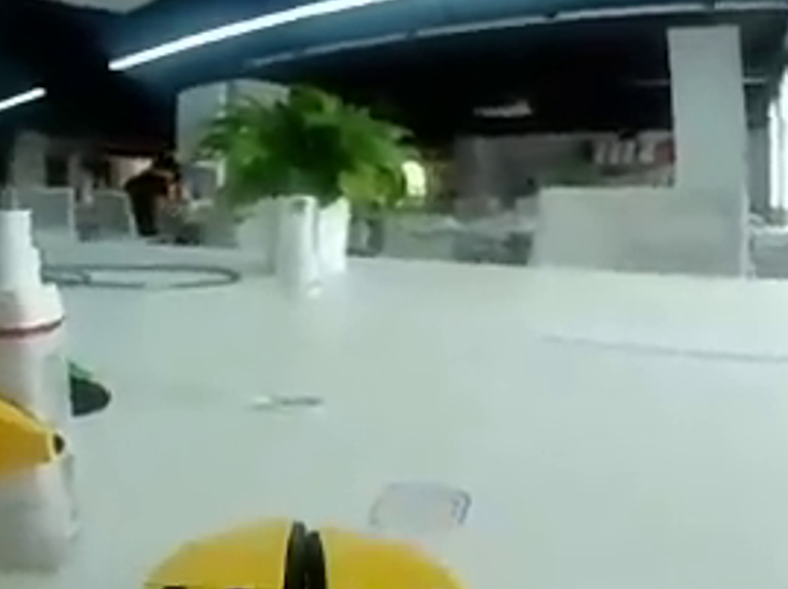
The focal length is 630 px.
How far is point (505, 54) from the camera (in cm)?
505.1
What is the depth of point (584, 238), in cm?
121.4
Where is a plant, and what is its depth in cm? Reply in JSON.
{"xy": [317, 145], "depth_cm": 94.9}
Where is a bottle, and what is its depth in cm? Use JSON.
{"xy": [13, 326], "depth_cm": 16.2}
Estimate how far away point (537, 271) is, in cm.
108.8
